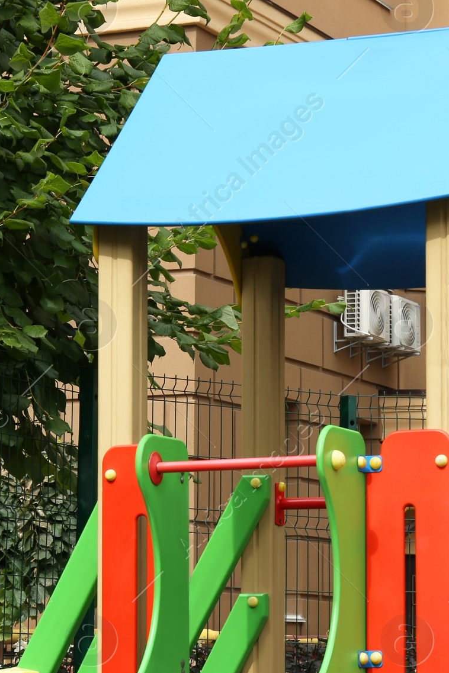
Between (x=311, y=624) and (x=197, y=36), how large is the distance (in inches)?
201

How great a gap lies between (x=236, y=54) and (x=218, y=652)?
2.35 meters

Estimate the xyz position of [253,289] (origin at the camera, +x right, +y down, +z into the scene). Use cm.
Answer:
(12, -20, 698)

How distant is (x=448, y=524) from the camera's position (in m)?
5.48

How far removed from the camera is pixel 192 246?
850cm

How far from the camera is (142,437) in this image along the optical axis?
19.4 feet

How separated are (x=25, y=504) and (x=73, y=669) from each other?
3.35 ft

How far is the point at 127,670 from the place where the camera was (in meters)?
5.61

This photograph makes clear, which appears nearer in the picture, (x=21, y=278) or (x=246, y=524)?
(x=246, y=524)

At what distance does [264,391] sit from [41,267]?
1.72m

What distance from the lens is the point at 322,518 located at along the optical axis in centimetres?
988

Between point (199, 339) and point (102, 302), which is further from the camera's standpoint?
point (199, 339)

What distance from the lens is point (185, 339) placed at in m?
8.80

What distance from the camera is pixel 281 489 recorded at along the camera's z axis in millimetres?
6680

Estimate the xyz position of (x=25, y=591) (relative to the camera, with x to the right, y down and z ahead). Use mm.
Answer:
(-1027, 1315, 8488)

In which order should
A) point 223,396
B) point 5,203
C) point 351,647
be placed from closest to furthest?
1. point 351,647
2. point 5,203
3. point 223,396

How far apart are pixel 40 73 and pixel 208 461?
2.67 m

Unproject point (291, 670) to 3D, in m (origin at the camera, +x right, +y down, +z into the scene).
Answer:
(0.36, 1.82, 8.92)

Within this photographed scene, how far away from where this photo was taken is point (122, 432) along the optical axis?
5983 mm

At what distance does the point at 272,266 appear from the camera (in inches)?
276

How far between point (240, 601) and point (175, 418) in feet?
11.7

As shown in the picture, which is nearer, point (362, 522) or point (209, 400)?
point (362, 522)

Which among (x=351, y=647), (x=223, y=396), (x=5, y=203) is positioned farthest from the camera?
(x=223, y=396)
